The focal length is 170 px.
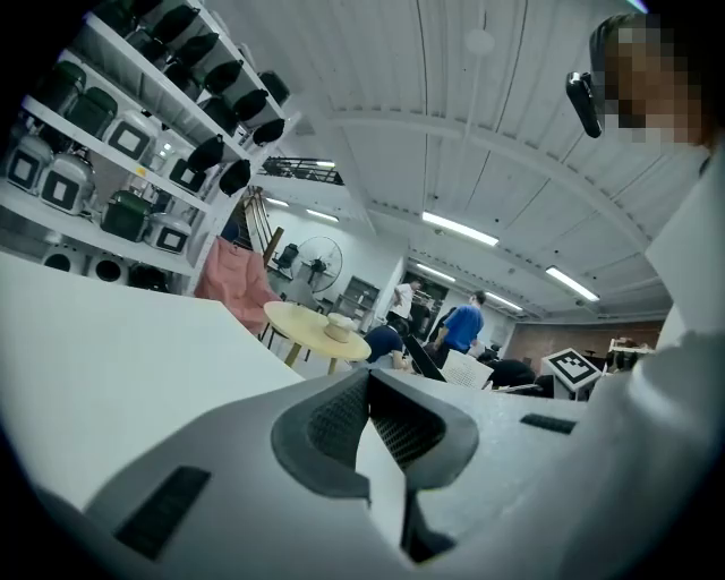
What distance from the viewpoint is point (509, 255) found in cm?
265.2

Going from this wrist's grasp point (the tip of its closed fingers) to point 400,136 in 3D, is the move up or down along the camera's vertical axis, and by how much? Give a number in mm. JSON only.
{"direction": "up", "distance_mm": 1893}

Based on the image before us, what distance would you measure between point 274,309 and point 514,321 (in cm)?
622.6

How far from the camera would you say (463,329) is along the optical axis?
5.734 ft

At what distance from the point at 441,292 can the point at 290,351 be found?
4550 millimetres

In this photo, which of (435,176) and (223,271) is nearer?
(223,271)

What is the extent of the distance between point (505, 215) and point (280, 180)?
560.4cm

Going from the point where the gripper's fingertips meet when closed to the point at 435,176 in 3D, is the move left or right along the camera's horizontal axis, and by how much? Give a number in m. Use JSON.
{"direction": "right", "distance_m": 0.972}

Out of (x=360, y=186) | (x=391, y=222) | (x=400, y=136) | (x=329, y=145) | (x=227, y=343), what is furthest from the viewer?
(x=391, y=222)

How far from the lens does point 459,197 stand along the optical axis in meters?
2.19

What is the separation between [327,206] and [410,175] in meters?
2.93

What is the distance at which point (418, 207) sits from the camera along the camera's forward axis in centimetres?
295.1

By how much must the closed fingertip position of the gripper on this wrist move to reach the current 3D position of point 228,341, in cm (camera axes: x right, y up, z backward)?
(-28.7, -5.9, -17.5)

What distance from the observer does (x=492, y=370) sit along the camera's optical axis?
3.394 feet

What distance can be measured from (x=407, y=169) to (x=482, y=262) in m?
2.69

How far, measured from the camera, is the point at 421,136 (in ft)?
5.07

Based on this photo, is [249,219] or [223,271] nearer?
[223,271]

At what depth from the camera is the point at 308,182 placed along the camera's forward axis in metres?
3.98

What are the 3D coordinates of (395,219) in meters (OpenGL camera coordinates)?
(0.630, 1.387, -3.353)

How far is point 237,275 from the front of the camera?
1.40m

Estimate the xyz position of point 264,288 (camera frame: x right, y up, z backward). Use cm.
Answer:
(-97.8, -1.8, -151.8)

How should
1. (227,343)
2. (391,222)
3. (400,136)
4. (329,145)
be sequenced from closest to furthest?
(227,343) < (400,136) < (329,145) < (391,222)

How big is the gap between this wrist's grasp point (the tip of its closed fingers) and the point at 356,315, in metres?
4.00

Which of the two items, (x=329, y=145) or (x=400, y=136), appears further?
(x=329, y=145)

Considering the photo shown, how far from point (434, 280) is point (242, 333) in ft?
15.79

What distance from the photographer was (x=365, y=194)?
10.553 ft

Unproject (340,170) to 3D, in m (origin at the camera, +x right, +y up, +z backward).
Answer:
(-0.404, 1.884, -2.446)
